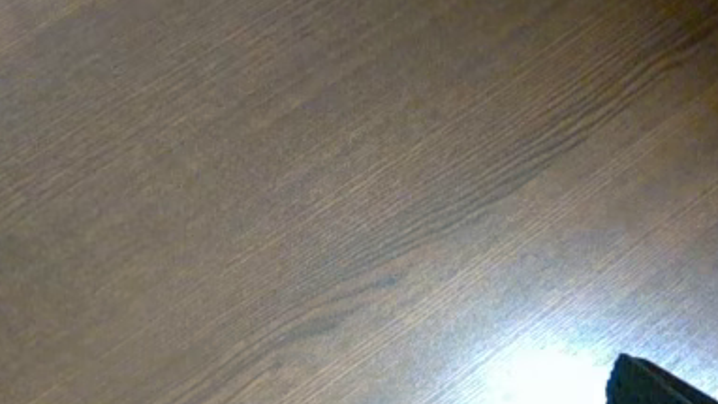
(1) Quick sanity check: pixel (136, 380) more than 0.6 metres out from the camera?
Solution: no
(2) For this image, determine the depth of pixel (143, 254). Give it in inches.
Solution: 14.9 inches
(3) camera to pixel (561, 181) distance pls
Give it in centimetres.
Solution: 44.4 centimetres
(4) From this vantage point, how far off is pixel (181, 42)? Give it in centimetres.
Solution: 40.3 centimetres
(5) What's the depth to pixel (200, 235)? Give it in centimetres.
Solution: 38.7 centimetres
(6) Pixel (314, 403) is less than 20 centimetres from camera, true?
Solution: no
